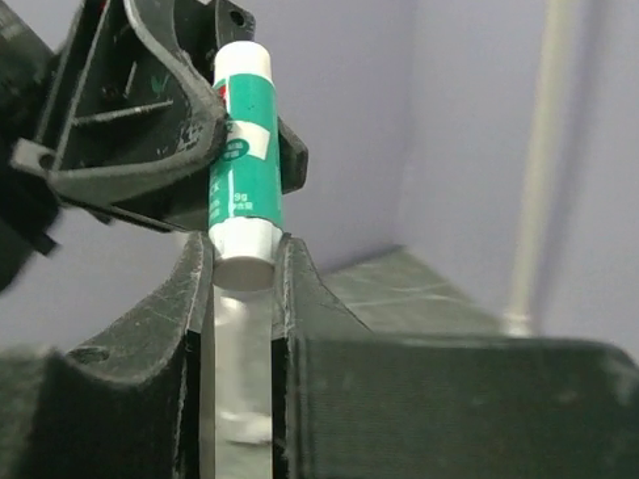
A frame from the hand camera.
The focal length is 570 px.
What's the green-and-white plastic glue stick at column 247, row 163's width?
Approximately 1.8 centimetres
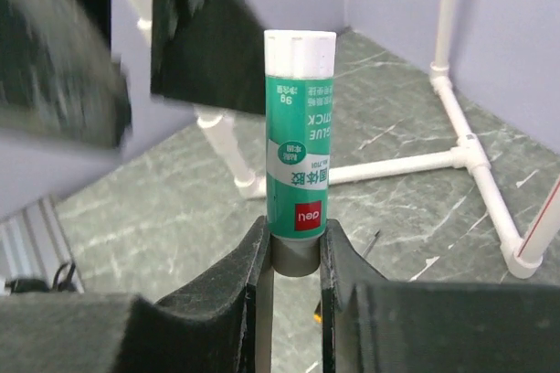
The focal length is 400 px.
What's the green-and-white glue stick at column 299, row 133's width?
Approximately 1.8 centimetres
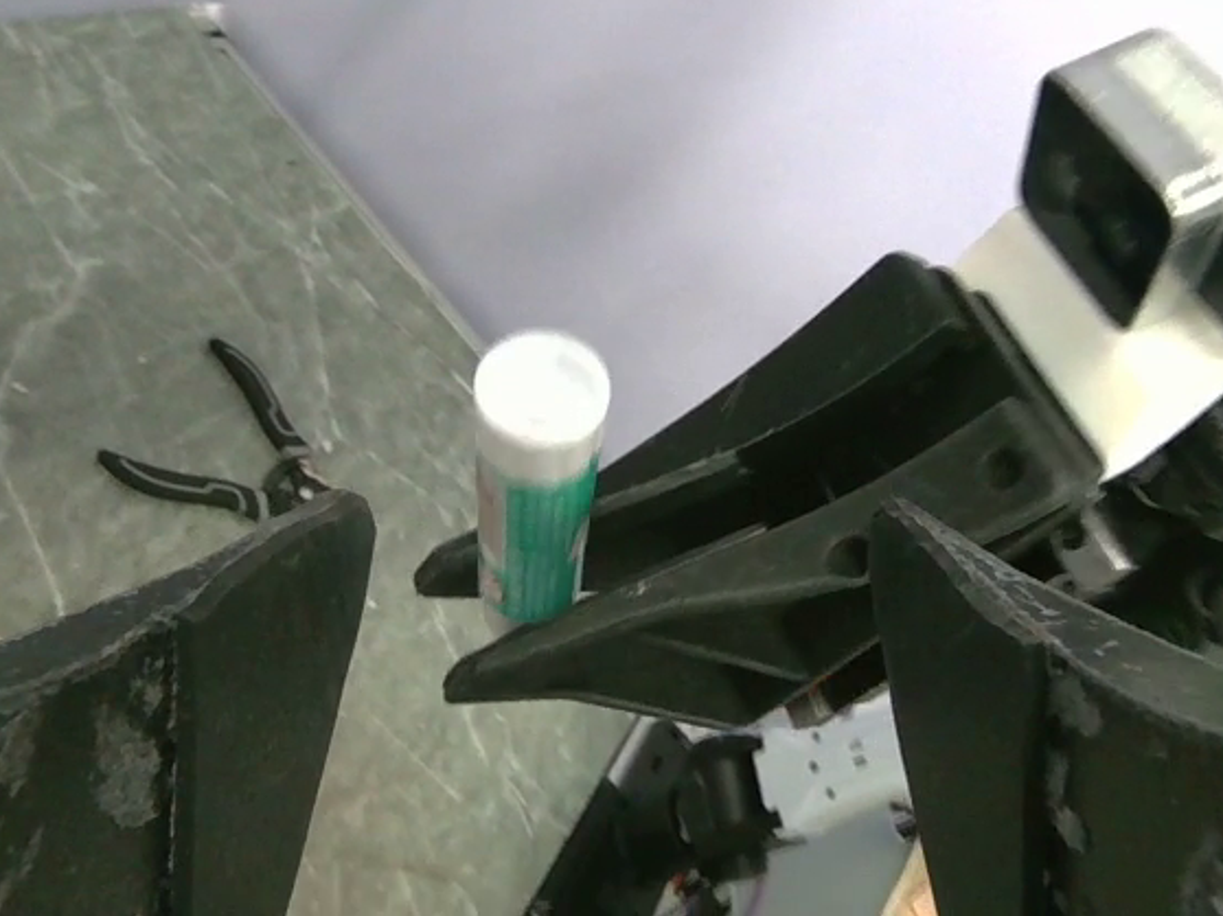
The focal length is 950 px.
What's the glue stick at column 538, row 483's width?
Approximately 1.8 centimetres
